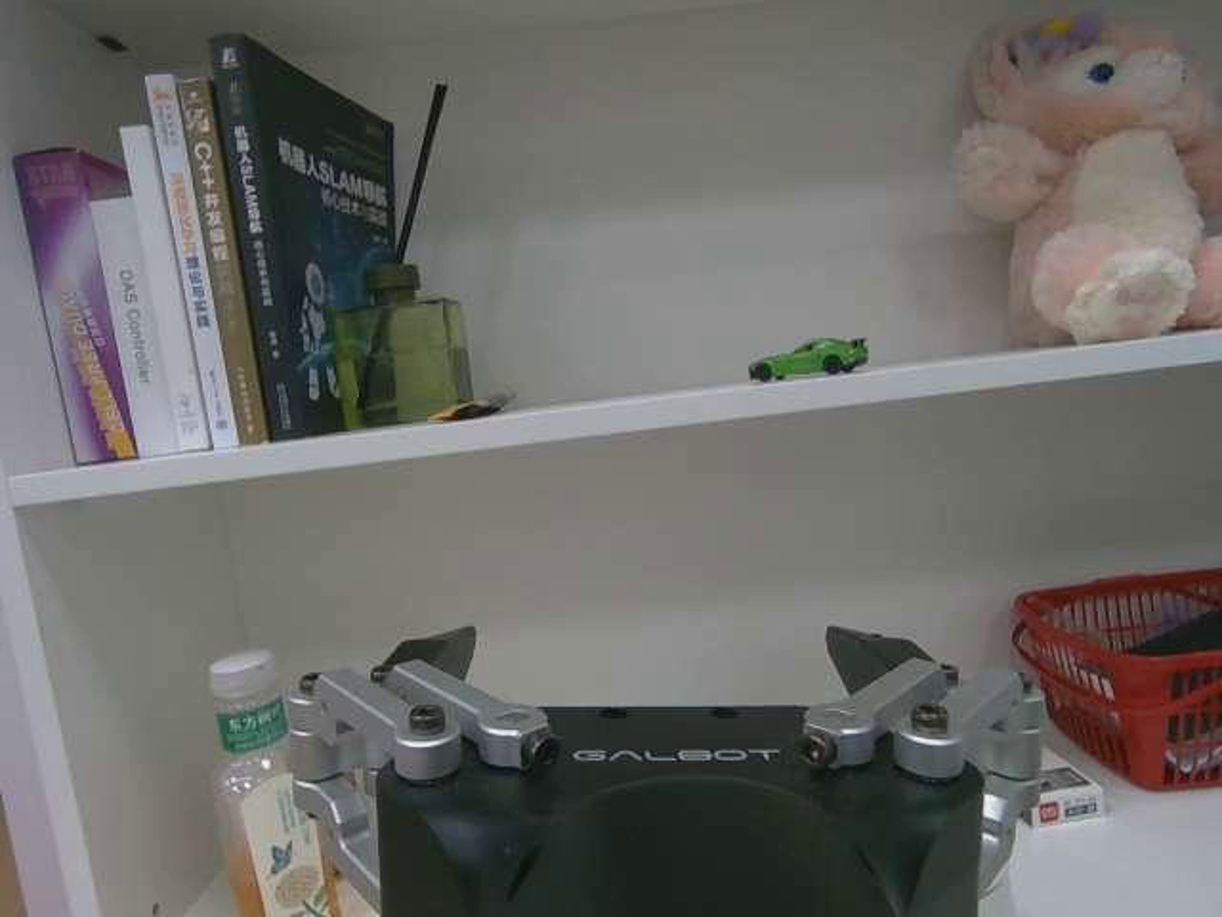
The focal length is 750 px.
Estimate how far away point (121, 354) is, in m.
0.49
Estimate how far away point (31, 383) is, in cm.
47.5
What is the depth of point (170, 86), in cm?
47.1
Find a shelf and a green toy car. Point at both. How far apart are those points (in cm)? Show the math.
Shelf: pixel (573, 411), depth ≈ 44.9 cm
Green toy car: pixel (808, 358), depth ≈ 50.9 cm
Offset in the image plane ≈ 16.1 cm
Depth offset = 50.9 − 44.9 = 6.0 cm
Straight-line distance = √(offset in the image plane² + depth offset²) = √(16.1² + 6.0²) = 17.2 cm
